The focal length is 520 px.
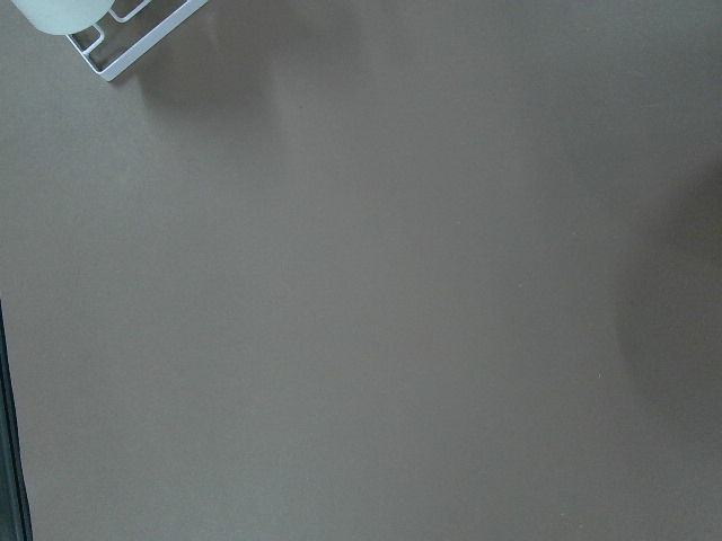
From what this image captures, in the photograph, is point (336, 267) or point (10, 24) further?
point (10, 24)

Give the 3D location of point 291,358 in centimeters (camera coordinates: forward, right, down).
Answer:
(42.3, -5.6, 6.9)

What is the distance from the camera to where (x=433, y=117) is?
0.430 m

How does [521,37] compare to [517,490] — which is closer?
[517,490]

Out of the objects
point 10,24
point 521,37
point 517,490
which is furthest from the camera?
point 10,24

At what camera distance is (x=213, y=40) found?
0.448 m

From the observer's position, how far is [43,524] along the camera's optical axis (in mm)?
426

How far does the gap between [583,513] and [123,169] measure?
0.461 m

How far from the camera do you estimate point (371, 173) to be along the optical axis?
0.430 metres

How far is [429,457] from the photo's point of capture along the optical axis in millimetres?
409

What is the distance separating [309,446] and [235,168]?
0.773 ft

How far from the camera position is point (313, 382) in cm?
42.0

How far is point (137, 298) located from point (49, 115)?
180 millimetres

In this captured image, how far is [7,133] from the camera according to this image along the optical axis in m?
0.455

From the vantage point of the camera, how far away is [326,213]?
1.410 ft

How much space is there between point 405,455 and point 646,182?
288 mm

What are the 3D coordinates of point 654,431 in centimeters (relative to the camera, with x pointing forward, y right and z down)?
(39.9, 22.3, 12.0)

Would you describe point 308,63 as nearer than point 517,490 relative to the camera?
No

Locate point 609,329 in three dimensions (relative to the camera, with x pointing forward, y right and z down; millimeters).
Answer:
(407, 192, 44)

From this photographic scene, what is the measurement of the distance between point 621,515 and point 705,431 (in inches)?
3.57

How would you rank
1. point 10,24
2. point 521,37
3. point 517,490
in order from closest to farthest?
point 517,490 < point 521,37 < point 10,24

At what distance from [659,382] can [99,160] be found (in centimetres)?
48.8

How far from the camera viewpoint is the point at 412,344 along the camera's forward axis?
41.7 cm
